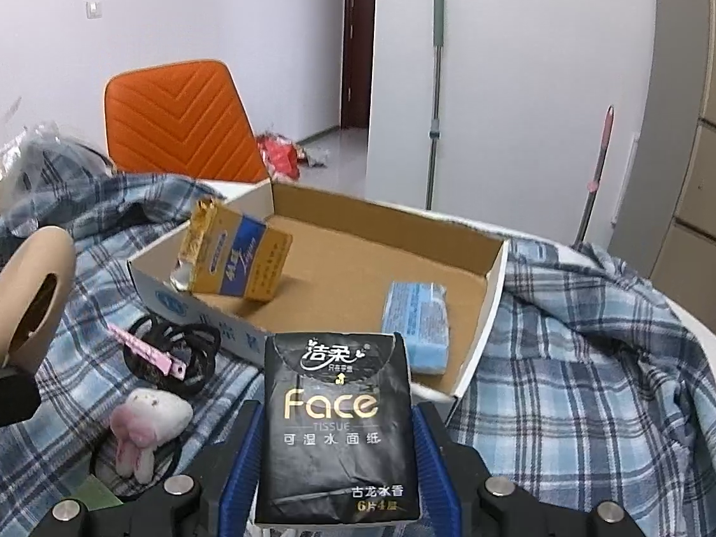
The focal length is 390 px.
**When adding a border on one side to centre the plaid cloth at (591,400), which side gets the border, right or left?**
right

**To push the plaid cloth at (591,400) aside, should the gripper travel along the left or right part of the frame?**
right

